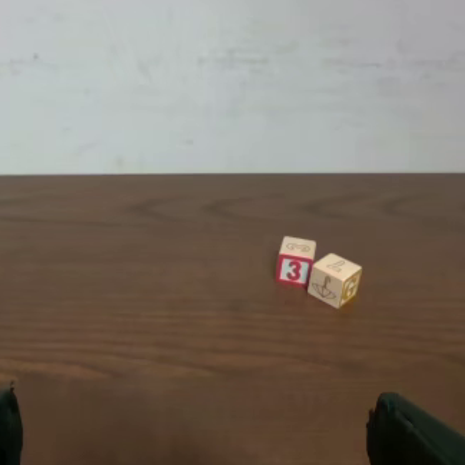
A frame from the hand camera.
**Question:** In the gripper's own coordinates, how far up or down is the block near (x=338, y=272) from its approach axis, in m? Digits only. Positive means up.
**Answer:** -0.107

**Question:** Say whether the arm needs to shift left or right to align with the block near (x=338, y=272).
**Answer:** right

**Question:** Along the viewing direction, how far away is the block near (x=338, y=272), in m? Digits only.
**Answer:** 0.373

